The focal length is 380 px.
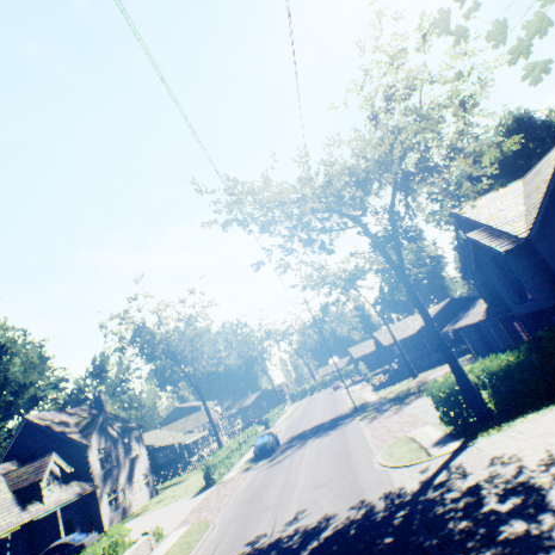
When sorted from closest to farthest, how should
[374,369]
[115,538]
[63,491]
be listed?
[115,538]
[63,491]
[374,369]

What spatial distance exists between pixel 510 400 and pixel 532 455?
6137mm

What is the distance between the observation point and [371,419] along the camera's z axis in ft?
102

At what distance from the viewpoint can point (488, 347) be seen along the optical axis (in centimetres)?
3653

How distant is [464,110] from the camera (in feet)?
50.4

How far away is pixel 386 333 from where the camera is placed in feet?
187

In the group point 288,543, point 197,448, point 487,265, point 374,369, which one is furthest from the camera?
point 374,369

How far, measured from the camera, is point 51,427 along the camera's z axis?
34.0m

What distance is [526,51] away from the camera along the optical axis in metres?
3.75

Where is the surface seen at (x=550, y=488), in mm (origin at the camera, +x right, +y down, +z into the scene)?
(6750, 5185, 10668)

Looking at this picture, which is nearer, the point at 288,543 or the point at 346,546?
the point at 346,546

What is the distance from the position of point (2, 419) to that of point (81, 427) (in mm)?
39892

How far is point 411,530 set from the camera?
37.4 feet

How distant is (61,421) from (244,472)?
18.5 metres

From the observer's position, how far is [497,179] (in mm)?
54458

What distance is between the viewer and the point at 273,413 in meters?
67.3

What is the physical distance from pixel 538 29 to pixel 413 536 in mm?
11785

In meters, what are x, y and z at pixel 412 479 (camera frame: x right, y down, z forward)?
(4.83, 7.26, 15.16)

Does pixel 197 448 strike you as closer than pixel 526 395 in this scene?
No

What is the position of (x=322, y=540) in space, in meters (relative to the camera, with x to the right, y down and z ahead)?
(1.35, 8.29, 13.17)

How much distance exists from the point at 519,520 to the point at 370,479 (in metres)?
8.17

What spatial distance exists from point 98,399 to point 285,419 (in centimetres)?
3117

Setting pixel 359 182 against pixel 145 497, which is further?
pixel 145 497
